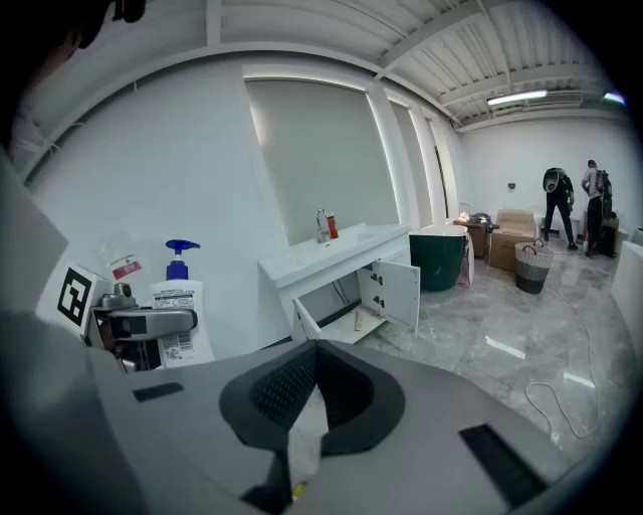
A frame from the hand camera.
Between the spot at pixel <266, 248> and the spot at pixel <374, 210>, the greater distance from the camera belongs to the spot at pixel <374, 210>.
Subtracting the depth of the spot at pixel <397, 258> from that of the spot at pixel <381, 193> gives 698 mm.
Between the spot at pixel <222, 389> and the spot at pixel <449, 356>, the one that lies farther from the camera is the spot at pixel <449, 356>.
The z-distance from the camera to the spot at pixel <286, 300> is 686 mm.
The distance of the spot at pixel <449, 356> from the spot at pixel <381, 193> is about 1749 mm.
